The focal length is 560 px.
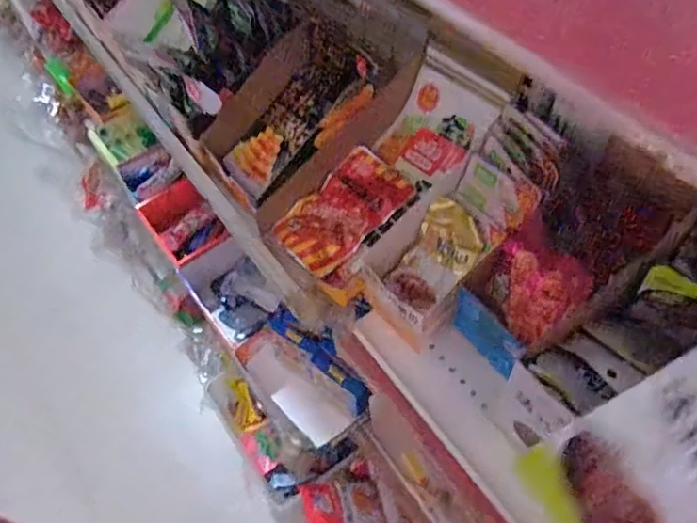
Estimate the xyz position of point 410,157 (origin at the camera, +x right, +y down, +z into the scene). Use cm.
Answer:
(6.5, -11.0, 59.5)

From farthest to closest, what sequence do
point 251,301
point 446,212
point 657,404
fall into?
1. point 251,301
2. point 446,212
3. point 657,404

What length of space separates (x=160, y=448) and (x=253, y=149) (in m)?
1.386

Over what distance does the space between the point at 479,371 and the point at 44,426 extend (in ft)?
5.268

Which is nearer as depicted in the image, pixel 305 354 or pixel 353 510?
pixel 305 354

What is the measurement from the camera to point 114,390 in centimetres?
172.6

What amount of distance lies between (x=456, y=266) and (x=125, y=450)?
1517 millimetres

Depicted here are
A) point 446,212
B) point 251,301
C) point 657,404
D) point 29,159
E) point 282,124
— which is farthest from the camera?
point 29,159

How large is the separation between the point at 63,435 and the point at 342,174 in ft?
5.107

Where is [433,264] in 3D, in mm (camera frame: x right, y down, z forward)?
(83, 3, 548)

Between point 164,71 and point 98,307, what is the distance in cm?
128.5

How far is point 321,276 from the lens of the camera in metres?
0.559

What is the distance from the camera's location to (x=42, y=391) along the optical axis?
1.685 m

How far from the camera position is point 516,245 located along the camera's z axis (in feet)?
1.537

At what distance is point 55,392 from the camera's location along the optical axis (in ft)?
5.518

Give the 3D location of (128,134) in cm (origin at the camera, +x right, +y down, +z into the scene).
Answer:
(-43.9, -25.5, 111.8)

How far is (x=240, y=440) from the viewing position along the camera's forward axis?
41.38 inches

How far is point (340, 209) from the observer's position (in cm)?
58.4

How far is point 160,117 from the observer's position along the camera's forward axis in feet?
2.204

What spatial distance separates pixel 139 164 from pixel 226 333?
0.378 meters

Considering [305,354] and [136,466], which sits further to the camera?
[136,466]

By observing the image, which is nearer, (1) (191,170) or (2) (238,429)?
(1) (191,170)

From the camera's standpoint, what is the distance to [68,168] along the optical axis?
1607mm
